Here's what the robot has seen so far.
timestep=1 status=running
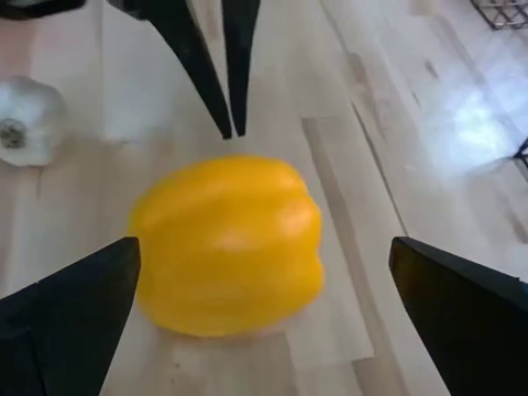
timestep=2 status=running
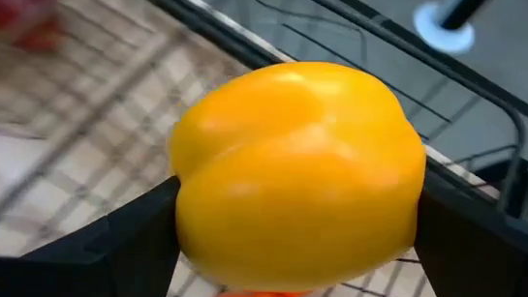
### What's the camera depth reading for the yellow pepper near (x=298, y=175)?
~0.081 m

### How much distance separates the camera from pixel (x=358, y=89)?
~0.096 m

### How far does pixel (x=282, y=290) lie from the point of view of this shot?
~0.096 m

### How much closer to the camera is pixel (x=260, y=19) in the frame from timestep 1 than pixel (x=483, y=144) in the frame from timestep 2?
0.992 m

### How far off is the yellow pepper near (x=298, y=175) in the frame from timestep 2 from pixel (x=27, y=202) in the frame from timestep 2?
~0.294 m

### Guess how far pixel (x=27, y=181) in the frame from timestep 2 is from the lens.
~0.285 m

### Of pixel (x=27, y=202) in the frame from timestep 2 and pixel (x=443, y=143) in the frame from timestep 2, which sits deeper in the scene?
pixel (x=443, y=143) in the frame from timestep 2

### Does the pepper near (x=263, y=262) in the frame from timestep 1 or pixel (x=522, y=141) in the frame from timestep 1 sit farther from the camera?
pixel (x=522, y=141) in the frame from timestep 1

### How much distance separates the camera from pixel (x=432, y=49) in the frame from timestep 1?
~0.318 m

